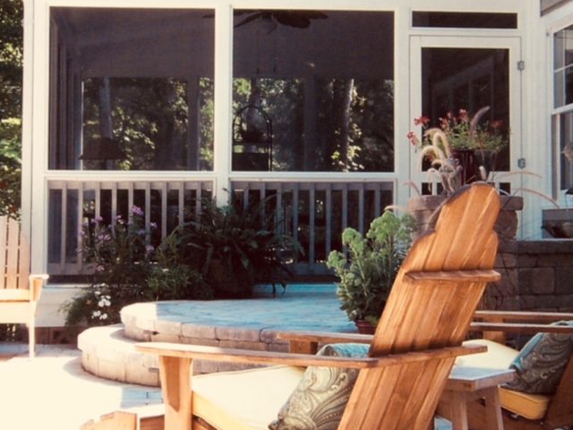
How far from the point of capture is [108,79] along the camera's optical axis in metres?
13.0

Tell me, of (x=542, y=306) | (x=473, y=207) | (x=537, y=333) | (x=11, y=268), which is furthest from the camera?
(x=11, y=268)

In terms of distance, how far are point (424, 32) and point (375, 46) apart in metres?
3.86

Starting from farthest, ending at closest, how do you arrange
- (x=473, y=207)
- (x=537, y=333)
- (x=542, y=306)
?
(x=542, y=306) → (x=537, y=333) → (x=473, y=207)

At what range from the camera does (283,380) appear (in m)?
3.33

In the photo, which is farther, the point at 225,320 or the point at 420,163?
the point at 420,163

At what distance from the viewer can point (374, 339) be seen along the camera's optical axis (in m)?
2.62

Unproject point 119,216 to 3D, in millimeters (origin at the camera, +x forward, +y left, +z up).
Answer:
(8577, 1342, -14)

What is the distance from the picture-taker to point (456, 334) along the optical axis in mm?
2762

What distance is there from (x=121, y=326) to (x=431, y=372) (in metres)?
4.65

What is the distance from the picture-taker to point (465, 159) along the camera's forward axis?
21.6 feet

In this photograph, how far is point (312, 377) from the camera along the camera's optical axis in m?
2.71

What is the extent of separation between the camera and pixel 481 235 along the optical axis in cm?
272

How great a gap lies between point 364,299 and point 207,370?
3.36ft

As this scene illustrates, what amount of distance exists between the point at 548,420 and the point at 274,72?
979cm

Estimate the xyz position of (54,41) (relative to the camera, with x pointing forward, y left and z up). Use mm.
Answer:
(9350, 2032, 1520)

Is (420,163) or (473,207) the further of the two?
(420,163)

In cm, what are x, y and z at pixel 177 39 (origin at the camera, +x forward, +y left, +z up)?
(1256, 128, 206)

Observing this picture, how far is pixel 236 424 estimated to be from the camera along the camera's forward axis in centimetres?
269

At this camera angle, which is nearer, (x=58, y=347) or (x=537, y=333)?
(x=537, y=333)

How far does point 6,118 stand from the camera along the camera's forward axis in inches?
596

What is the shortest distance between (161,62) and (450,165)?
23.4ft

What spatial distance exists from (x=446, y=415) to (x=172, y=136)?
33.4 feet
